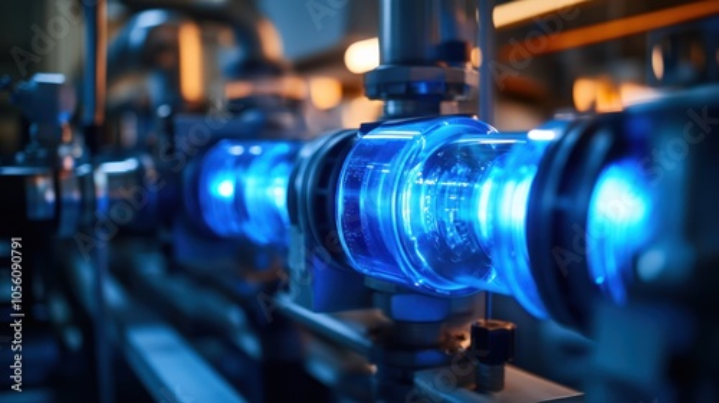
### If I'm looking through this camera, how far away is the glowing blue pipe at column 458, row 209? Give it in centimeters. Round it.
Estimated at 88 centimeters.

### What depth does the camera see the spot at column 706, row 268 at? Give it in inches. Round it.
Approximately 27 inches.

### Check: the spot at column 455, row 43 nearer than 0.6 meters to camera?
No.

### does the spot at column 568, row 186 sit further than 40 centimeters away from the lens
Yes.

